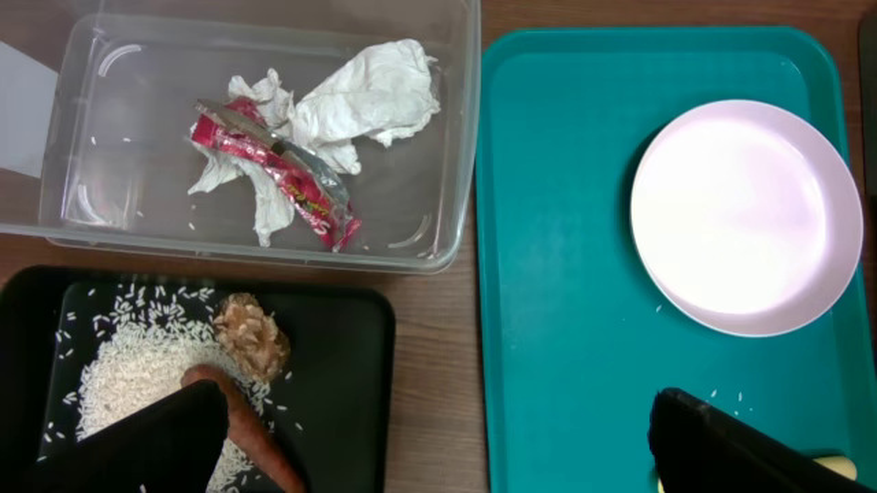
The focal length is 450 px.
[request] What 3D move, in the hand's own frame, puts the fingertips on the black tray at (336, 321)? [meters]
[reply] left: 0.080m; down: 0.131m; forward: 0.214m
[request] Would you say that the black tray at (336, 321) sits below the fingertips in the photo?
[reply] nope
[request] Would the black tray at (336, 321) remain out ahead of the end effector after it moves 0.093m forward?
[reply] yep
